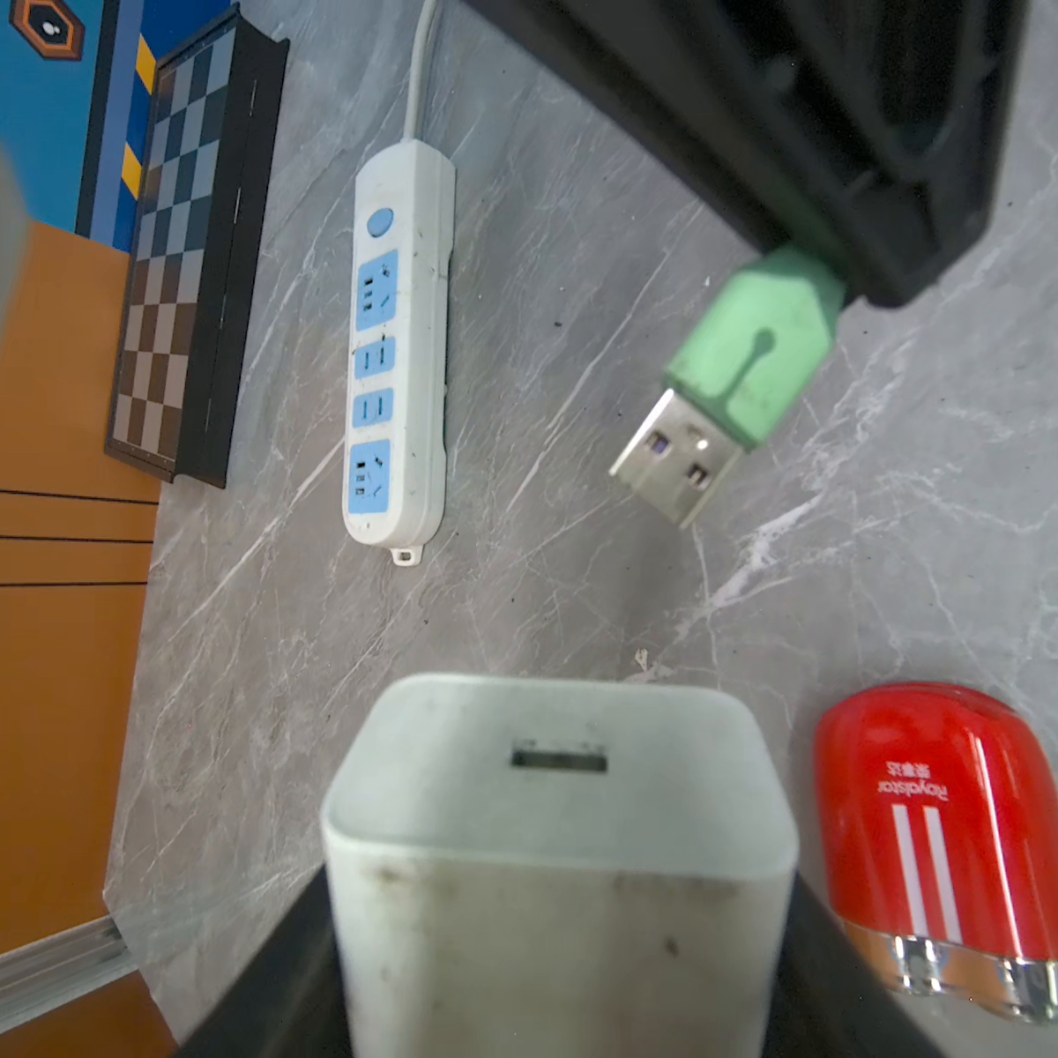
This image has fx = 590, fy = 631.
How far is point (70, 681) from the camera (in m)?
0.534
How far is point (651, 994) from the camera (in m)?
0.066
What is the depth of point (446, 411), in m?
0.308
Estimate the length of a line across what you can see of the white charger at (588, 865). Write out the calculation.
Real size ≈ 5.0 cm
Opposite edges: (327, 865), (795, 865)
Apparent size = 795 − 327 = 468 px
